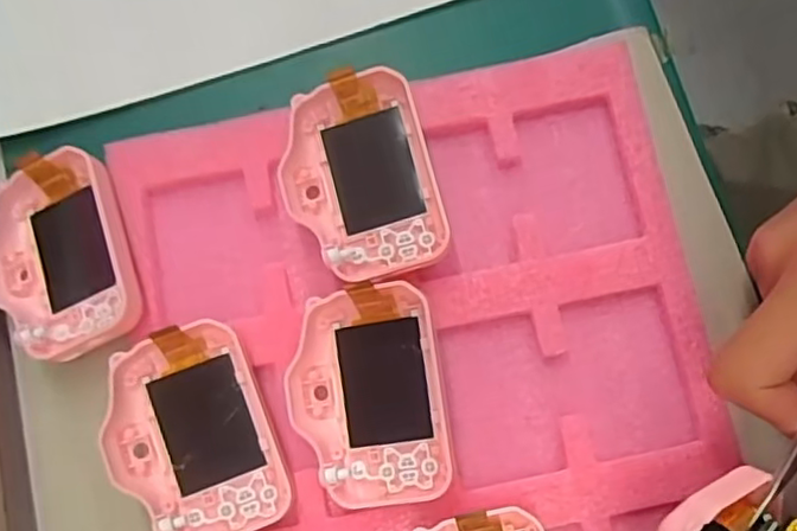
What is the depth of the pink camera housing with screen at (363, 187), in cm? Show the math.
Opposite edges: (329, 76), (386, 278)
Real span ≈ 8.6 cm
Span in the image = sqrt((386 - 329)^2 + (278 - 76)^2) = 210 px
Focal length ≈ 740 px
Distance = focal length * real span / span in the image = 740 * 8.6 / 210 = 30.3 cm
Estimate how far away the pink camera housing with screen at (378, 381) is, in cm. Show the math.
Opposite edges: (348, 287), (384, 507)
Real span ≈ 8.7 cm
Span in the image = sqrt((384 - 348)^2 + (507 - 287)^2) = 223 px
Distance = focal length * real span / span in the image = 740 * 8.7 / 223 = 28.9 cm
